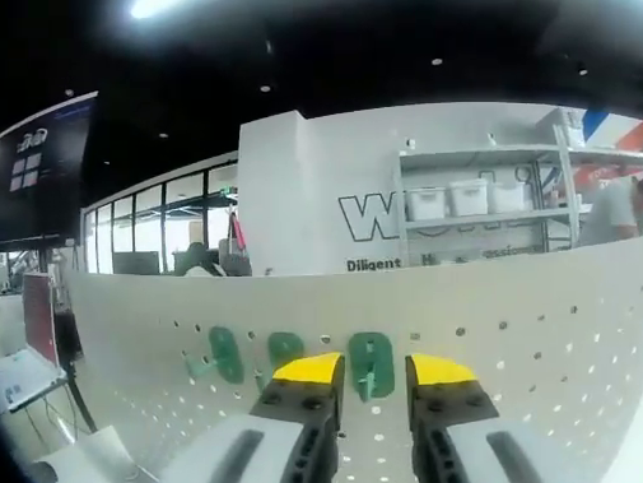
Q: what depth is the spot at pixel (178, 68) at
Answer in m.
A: 1.85
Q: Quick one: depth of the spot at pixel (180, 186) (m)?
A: 4.18
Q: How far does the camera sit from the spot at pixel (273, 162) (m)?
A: 2.78
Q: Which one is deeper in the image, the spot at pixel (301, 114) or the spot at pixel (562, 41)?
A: spot at pixel (301, 114)
